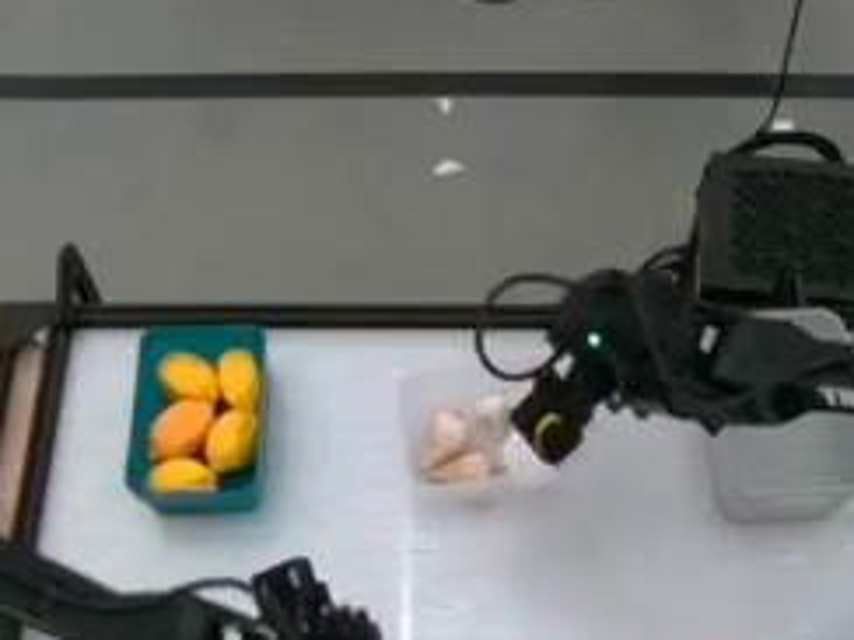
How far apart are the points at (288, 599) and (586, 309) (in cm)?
32.3
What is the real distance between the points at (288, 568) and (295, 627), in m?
0.048
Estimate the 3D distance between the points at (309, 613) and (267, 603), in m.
0.035
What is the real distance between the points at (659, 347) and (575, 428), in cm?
13.7
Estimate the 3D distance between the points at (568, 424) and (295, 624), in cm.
27.9
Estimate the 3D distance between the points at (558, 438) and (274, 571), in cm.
25.9
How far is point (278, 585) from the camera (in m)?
0.888
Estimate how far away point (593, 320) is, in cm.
81.2
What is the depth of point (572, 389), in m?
0.956
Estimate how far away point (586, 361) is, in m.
0.915
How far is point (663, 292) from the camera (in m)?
0.953
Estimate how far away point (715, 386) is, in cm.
79.3
